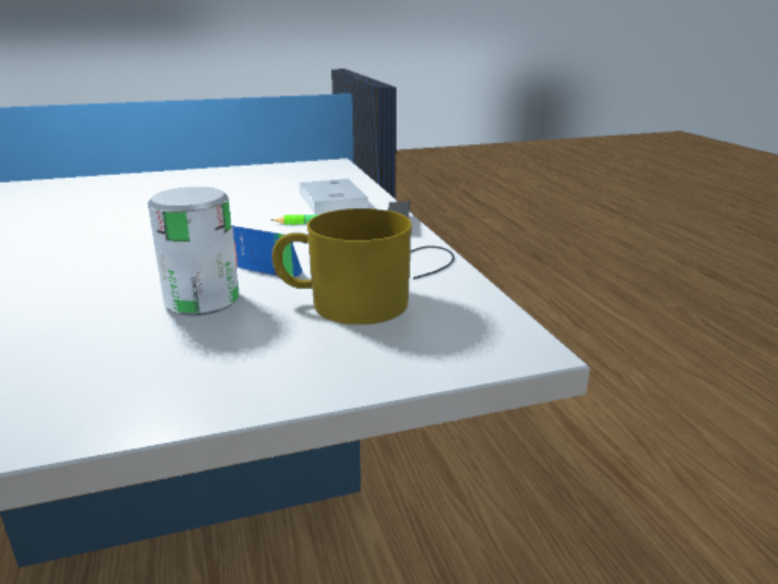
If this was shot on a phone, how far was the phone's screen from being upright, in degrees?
25
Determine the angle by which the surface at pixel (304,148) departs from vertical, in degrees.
0
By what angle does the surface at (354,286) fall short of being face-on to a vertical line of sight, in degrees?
89
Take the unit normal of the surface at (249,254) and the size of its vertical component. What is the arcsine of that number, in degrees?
0
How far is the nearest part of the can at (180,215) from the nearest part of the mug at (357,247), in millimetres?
38
